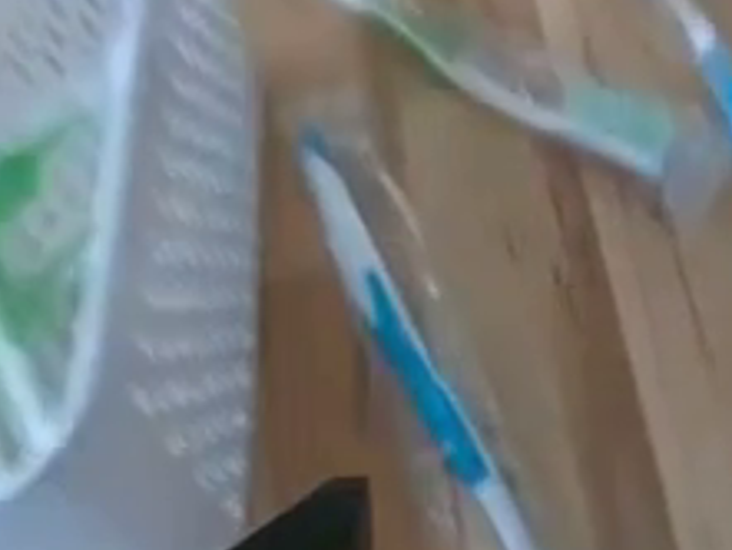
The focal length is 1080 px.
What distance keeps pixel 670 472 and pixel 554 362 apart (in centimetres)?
3.9

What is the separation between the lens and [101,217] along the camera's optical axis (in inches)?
7.56

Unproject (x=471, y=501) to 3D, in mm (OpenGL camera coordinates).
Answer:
(24, -50, -232)

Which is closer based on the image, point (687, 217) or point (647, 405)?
point (647, 405)

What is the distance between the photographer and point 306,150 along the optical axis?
306mm

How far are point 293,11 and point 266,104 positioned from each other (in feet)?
0.125

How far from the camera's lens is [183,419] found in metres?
0.214

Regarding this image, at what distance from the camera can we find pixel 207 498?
22.4cm

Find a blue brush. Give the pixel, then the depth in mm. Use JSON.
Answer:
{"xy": [448, 435], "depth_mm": 238}

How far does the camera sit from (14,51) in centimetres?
31.5

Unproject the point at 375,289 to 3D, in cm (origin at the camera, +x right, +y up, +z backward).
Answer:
(0.3, -0.4, -26.8)

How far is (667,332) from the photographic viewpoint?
24.0 cm

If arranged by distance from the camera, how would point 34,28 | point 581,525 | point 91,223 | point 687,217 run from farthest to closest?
point 34,28
point 91,223
point 687,217
point 581,525

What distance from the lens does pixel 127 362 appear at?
19.1 centimetres

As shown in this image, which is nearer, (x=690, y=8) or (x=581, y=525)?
(x=581, y=525)

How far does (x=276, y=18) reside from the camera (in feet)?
1.125

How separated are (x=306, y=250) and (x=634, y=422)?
0.333 ft

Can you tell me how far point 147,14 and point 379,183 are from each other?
0.086 meters
